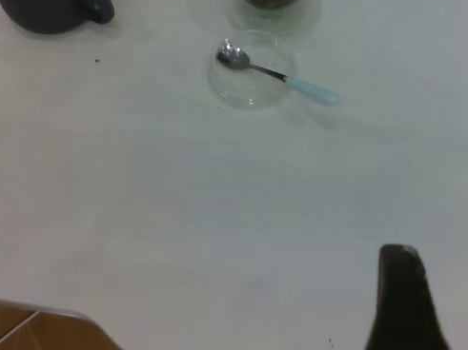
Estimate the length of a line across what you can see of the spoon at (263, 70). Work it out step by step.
Physical size ~ 12.6 cm
Edges: (219, 48), (332, 105)
Size in pixels = sqrt((332 - 219)**2 + (105 - 48)**2) = 127 px
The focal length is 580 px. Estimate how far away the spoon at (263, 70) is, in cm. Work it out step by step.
Depth = focal length * physical size / size in pixels = 580 * 12.6 / 127 = 57.5 cm
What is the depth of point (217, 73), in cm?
56.0
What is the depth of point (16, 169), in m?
0.50
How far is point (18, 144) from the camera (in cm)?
51.1
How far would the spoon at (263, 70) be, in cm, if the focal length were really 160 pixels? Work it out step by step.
Depth = focal length * physical size / size in pixels = 160 * 12.6 / 127 = 15.9 cm
